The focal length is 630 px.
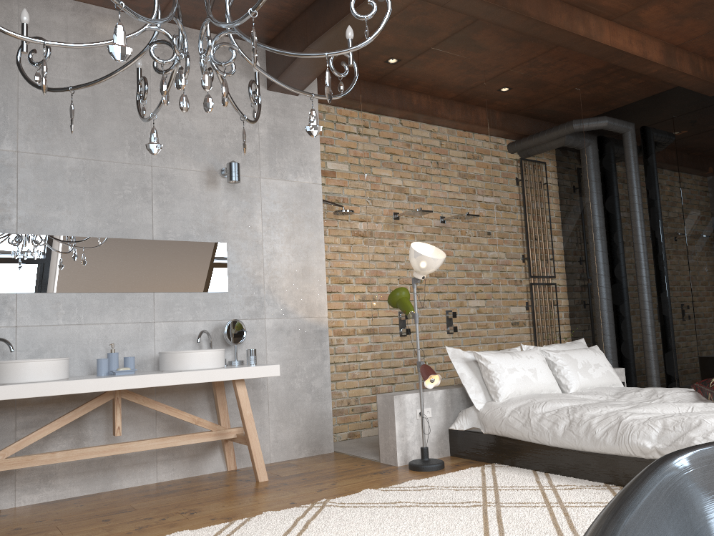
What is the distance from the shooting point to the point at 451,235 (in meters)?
5.34

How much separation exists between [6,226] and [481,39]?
3917mm

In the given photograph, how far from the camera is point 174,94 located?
4.76 m

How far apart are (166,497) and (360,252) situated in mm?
2933

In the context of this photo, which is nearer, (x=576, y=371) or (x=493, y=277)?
(x=576, y=371)

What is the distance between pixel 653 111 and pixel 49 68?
5916 mm

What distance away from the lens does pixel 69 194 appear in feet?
14.0

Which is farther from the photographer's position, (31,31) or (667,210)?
(667,210)

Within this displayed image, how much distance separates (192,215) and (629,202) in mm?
4680

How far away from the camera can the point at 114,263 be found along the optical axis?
4.36 m

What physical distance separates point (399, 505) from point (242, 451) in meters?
1.70

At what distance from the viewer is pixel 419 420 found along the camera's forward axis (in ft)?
15.3

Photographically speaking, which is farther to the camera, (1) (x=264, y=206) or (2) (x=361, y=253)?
(2) (x=361, y=253)

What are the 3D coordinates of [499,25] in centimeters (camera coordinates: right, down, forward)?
(104, -178, 465)

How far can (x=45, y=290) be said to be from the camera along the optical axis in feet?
13.4

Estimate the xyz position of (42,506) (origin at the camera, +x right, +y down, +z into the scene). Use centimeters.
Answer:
(-192, 145, 386)

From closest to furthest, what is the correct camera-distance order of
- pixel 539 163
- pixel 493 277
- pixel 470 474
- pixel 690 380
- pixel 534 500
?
pixel 534 500, pixel 470 474, pixel 493 277, pixel 539 163, pixel 690 380

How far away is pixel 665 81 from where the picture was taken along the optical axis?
592 cm

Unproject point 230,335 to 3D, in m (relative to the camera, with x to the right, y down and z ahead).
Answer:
(-0.93, 0.49, 4.66)

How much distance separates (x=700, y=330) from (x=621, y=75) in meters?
2.69

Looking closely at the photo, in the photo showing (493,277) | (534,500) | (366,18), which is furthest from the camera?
(493,277)

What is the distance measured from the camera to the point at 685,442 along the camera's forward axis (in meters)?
3.28

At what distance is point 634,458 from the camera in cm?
355
